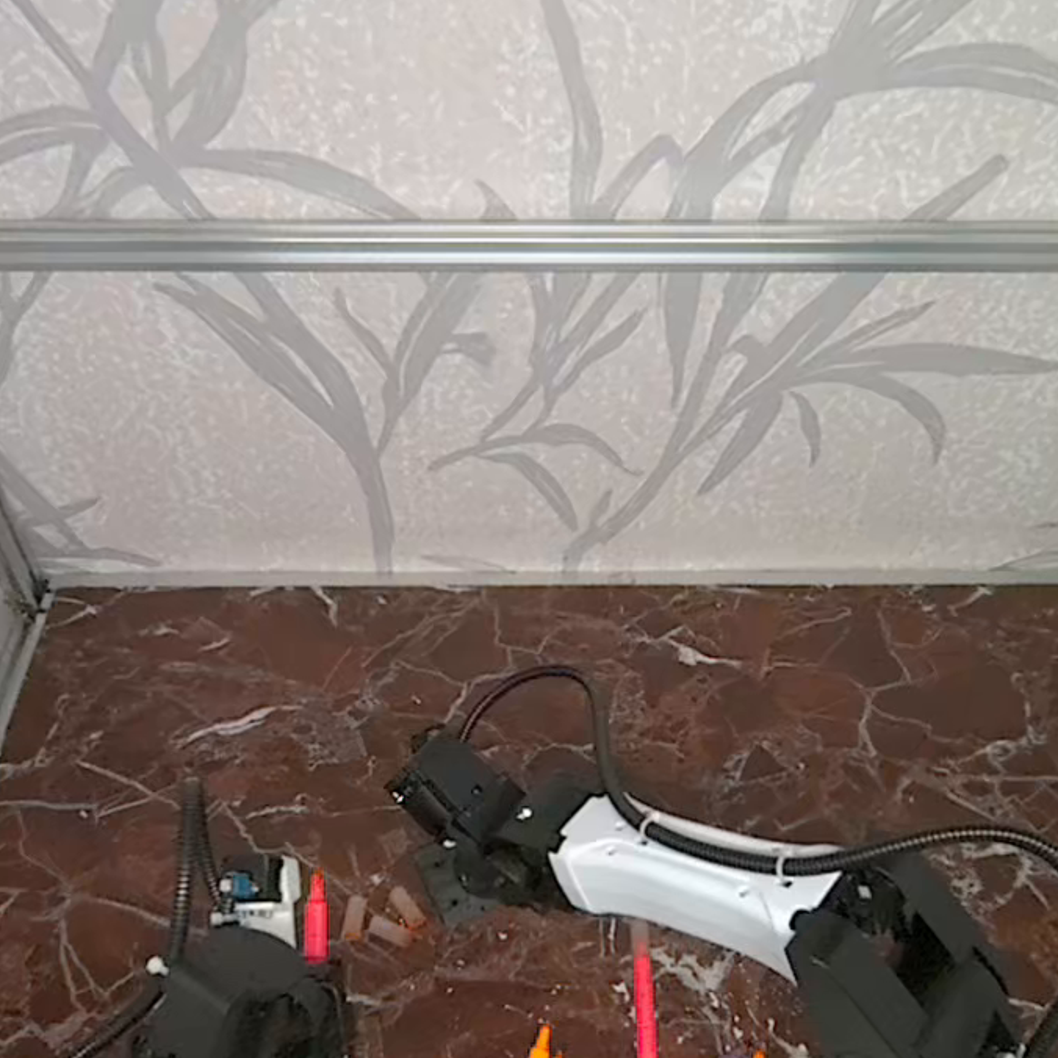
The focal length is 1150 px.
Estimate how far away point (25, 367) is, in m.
1.072
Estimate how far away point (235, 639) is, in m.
1.194
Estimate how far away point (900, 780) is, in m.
1.077
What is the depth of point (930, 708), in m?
1.142
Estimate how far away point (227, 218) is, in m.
0.966
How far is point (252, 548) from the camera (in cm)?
125.0
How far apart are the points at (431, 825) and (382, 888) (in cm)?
23.0
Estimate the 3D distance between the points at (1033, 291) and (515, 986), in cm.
76.4
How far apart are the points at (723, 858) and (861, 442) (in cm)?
67.1
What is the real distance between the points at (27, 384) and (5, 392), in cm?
2.6
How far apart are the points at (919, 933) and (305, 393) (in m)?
0.765
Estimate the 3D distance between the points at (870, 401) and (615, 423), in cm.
24.7
